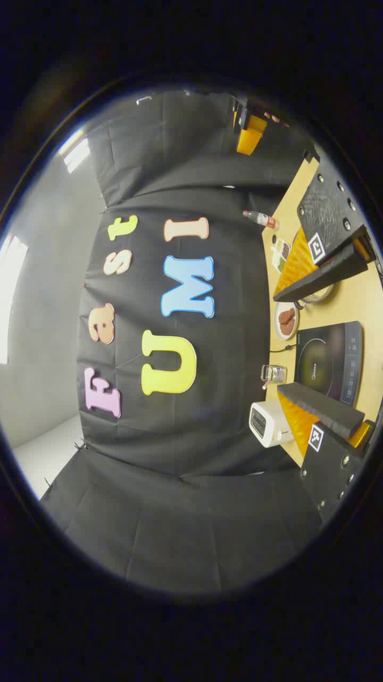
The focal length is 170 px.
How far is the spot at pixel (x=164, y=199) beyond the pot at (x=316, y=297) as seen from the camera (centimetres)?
52.9

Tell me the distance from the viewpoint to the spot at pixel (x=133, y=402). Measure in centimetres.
90.7

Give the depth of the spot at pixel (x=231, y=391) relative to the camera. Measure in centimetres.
90.6

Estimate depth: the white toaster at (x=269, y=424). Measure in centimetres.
51.0

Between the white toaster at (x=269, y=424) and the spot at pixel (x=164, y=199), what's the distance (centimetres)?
158.4

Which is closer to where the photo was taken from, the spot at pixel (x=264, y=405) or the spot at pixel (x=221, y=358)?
spot at pixel (x=264, y=405)

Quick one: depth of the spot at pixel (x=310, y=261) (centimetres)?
7.7

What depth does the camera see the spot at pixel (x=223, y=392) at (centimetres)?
90.6

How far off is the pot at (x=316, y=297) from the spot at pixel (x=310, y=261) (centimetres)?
52.9

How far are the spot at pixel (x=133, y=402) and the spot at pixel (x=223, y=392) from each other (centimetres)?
60.5

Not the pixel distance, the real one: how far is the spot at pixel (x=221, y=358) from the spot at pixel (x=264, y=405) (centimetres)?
37.3

